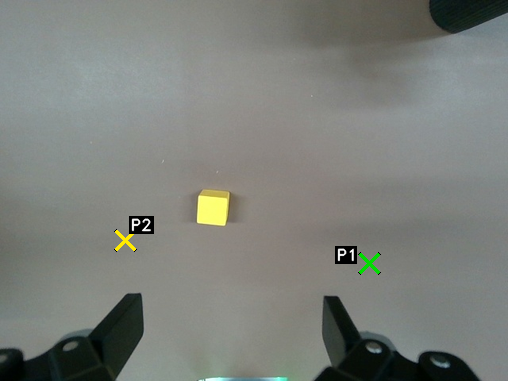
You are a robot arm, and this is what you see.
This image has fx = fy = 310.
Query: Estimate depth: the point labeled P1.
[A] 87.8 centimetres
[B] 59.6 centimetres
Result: [B] 59.6 centimetres
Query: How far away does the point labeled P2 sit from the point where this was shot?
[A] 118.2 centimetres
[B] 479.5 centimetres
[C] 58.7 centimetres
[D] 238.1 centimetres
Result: [C] 58.7 centimetres
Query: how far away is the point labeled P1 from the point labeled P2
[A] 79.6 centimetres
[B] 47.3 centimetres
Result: [B] 47.3 centimetres
